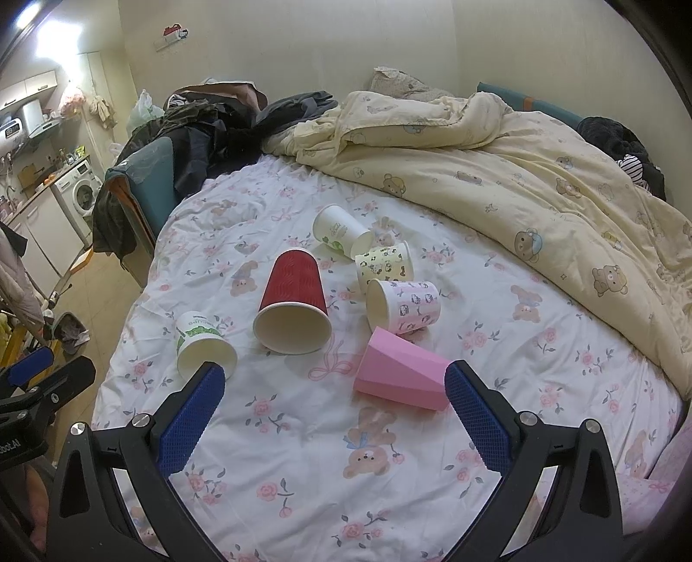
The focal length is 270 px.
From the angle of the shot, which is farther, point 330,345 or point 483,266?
point 483,266

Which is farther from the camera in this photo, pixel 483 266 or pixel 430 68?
pixel 430 68

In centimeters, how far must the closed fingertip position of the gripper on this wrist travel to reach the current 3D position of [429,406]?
15.4

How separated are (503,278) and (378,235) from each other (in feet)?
0.716

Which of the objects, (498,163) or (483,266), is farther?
(498,163)

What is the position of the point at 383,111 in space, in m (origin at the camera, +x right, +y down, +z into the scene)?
(0.105, -0.383, 0.482)

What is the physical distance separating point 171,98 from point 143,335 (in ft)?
4.241

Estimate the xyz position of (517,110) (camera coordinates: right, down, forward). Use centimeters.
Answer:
(83.0, -80.9, 79.3)

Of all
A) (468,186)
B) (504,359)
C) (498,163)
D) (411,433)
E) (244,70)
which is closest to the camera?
(411,433)

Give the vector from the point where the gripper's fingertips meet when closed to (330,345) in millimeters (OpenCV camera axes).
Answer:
(-7, 32, 181)

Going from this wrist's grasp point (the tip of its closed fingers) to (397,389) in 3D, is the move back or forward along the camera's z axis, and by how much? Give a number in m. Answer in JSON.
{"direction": "forward", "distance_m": 0.097}

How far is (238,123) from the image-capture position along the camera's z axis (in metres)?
0.913

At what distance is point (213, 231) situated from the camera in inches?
20.93

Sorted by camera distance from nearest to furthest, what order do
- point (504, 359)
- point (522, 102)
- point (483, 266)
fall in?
1. point (504, 359)
2. point (483, 266)
3. point (522, 102)

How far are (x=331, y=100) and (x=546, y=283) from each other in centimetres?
103.7

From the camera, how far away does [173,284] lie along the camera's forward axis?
1.295 ft

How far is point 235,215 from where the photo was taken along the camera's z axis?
555 mm

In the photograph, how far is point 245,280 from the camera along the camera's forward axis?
404mm

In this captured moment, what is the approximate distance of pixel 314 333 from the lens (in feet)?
0.978

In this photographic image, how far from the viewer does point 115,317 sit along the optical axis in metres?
1.063

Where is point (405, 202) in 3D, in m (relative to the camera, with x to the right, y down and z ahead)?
(0.138, -0.168, 0.495)

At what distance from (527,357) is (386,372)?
18.3cm

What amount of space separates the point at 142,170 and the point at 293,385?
581 mm

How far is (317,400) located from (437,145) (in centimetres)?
54.7

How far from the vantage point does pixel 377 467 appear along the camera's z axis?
205 millimetres

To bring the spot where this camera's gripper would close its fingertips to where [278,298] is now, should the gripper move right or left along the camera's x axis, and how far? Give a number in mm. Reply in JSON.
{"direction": "left", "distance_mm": 59}

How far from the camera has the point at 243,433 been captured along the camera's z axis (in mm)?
242
